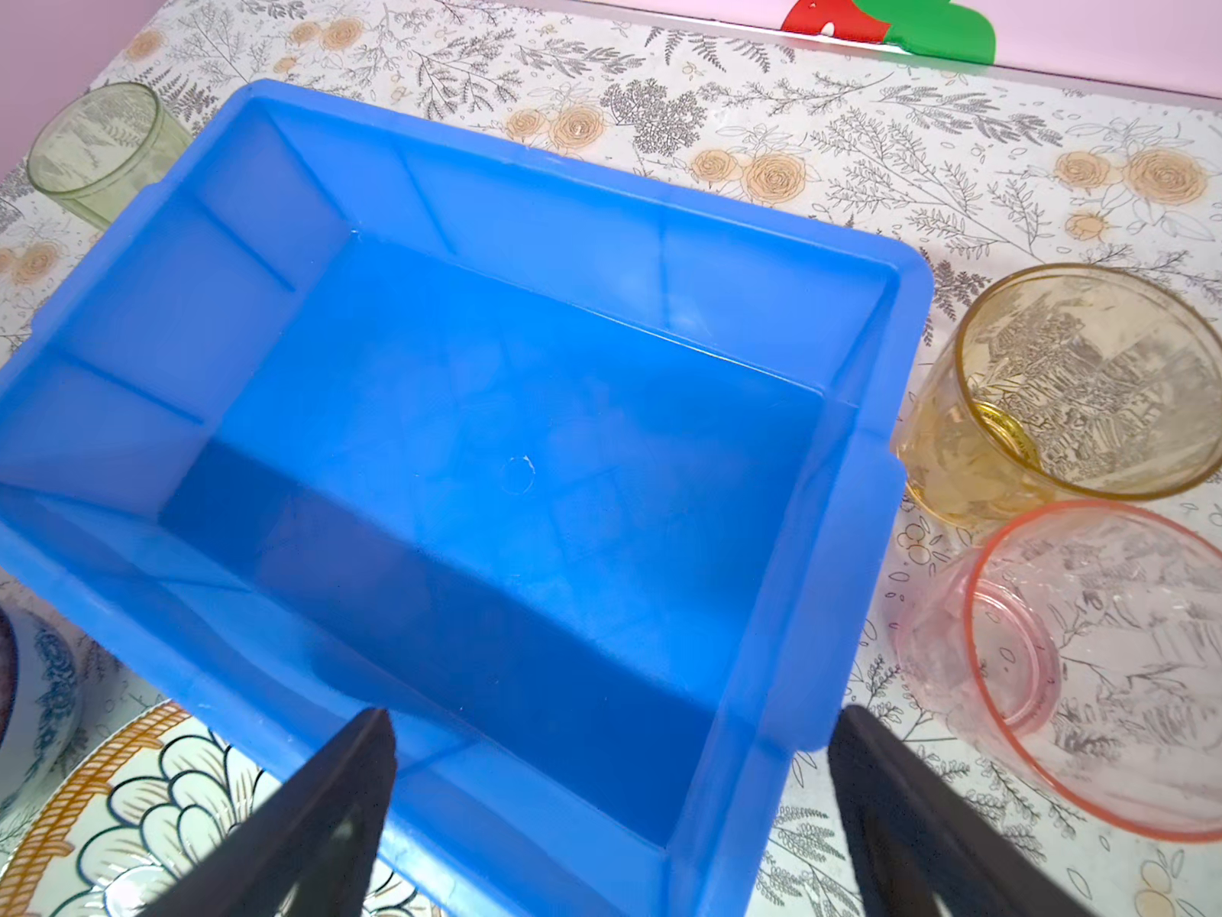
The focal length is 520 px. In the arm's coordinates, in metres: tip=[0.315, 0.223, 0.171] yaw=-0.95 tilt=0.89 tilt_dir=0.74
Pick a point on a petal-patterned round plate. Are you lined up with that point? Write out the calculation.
Petal-patterned round plate: pixel (160, 794)
Going straight down, the gripper lands at: (654, 710)
Error right in the picture ~ -0.225 m
Error up in the picture ~ -0.031 m
Picture right, in the arm's axes = (cos(yaw), sin(yaw)) = (cos(-0.95), sin(-0.95)) = (0.582, -0.813)
Picture up, in the arm's axes = (-sin(yaw), cos(yaw)) = (0.813, 0.582)
Move = error right * picture right + error up * picture up = -0.225 * (0.582, -0.813) + (-0.031) * (0.813, 0.582) = (-0.156, 0.165) m
Goal = tip + move = (0.315, 0.223) + (-0.156, 0.165) = (0.159, 0.388) m
Length of the move = sqrt((-0.156)**2 + 0.165**2) = 0.227 m
Lined up (within 0.02 m)? 0.227 >= 0.02, so no
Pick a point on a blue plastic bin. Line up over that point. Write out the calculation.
Blue plastic bin: pixel (434, 425)
Going straight down, the gripper lands at: (654, 710)
Error right in the picture ~ -0.122 m
Error up in the picture ~ 0.141 m
Picture right, in the arm's axes = (cos(yaw), sin(yaw)) = (cos(-0.95), sin(-0.95)) = (0.582, -0.813)
Picture up, in the arm's axes = (-sin(yaw), cos(yaw)) = (0.813, 0.582)
Move = error right * picture right + error up * picture up = -0.122 * (0.582, -0.813) + 0.141 * (0.813, 0.582) = (0.044, 0.181) m
Goal = tip + move = (0.315, 0.223) + (0.044, 0.181) = (0.359, 0.404) m
Length of the move = sqrt(0.044**2 + 0.181**2) = 0.186 m
Lined up to begin with (within 0.02 m)? 0.186 >= 0.02, so no
